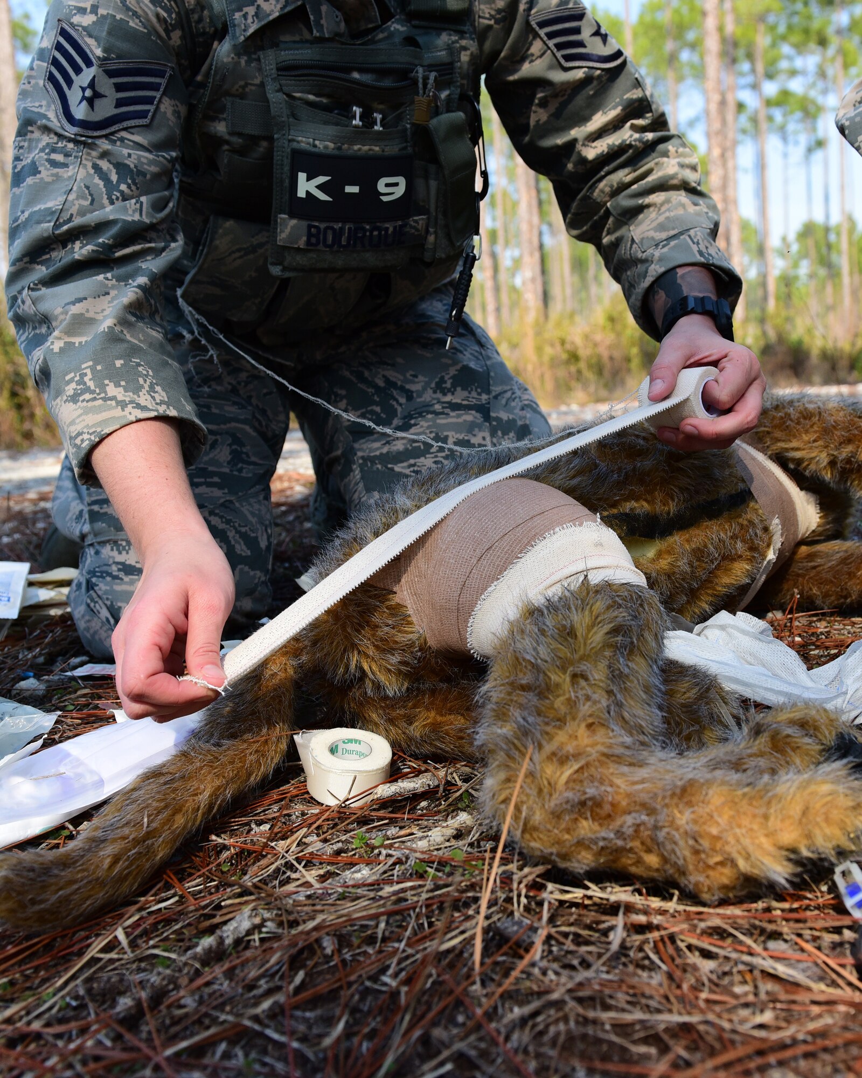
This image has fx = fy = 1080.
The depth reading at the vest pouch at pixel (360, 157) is 80 cm.
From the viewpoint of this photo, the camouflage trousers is 94 cm away.
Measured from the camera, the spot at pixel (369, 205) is 83 cm away.
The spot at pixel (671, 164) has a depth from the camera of 83 cm.
